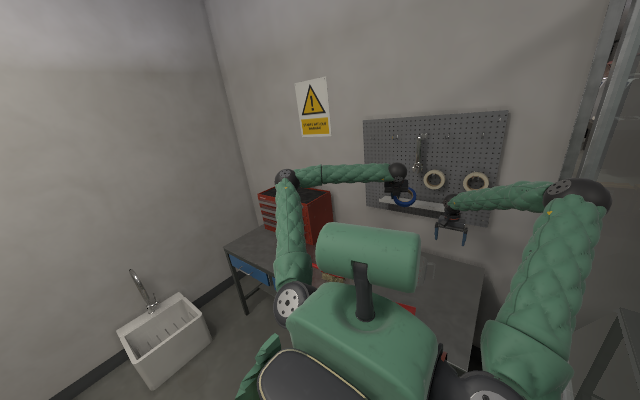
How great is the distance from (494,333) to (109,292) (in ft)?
8.10

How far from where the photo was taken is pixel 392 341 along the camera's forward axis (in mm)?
415

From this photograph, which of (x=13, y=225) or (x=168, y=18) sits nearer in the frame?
(x=13, y=225)

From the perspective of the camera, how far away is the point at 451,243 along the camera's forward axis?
146.2cm

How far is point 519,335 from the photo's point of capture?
42.1 cm

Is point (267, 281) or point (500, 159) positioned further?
point (267, 281)

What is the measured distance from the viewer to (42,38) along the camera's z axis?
4.524 feet

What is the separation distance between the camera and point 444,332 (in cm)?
104.4

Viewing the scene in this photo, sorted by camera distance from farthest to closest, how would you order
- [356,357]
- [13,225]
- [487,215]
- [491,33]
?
[13,225], [487,215], [491,33], [356,357]

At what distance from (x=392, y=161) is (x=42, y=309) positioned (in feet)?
8.33

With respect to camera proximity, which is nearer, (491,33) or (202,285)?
(491,33)

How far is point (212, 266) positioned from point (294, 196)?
199.4 centimetres

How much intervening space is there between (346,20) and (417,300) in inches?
65.00

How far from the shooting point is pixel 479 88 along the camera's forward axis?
3.619ft

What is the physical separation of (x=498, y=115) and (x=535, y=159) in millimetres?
269

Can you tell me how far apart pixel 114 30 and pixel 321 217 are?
2.00 meters

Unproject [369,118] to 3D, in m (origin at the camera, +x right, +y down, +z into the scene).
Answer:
(0.323, -0.532, 1.492)

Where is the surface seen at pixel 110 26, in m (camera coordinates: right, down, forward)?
(-1.463, -1.211, 1.596)

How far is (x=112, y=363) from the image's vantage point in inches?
74.32

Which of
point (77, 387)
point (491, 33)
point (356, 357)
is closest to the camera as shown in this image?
point (356, 357)

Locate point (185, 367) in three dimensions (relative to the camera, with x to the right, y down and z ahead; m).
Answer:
(-1.087, 1.354, 1.848)

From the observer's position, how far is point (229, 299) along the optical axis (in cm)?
248.5

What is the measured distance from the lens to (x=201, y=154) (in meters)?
2.20
